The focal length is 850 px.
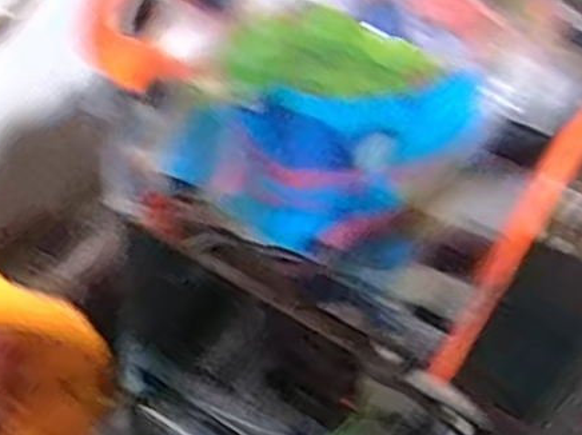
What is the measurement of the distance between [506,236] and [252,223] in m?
0.08

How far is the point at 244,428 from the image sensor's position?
1.578 feet

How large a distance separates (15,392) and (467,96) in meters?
0.24

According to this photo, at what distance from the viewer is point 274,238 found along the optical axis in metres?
0.27

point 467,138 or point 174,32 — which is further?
point 174,32

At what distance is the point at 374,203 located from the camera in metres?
0.26

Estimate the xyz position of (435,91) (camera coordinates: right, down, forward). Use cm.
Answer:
(4.0, -3.6, 25.2)

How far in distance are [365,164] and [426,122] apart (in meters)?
0.02

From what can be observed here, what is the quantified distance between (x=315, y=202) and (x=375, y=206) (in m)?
0.02

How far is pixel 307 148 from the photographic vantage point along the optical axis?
10.12 inches

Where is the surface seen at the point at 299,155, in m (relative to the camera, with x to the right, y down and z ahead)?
(0.002, -0.019, 0.258)

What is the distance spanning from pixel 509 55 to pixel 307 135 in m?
0.06

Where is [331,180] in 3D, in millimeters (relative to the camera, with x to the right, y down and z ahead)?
(12, -11, 259)

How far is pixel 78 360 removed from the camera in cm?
39.0

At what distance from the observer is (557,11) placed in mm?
271

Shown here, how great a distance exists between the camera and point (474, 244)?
27.0cm

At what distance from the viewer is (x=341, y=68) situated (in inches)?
9.96

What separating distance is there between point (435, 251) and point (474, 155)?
3.9cm

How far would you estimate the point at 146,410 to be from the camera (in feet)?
1.72
